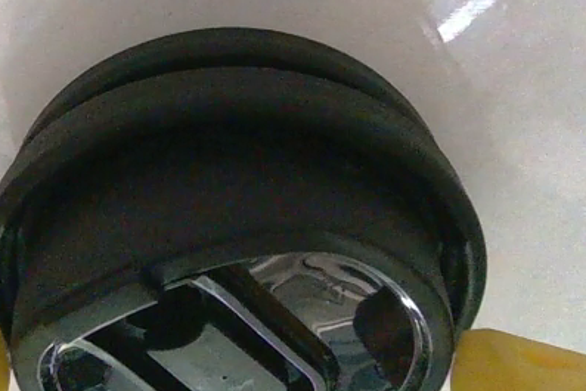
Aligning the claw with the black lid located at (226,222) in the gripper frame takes 0.1 cm left and 3.2 cm up.
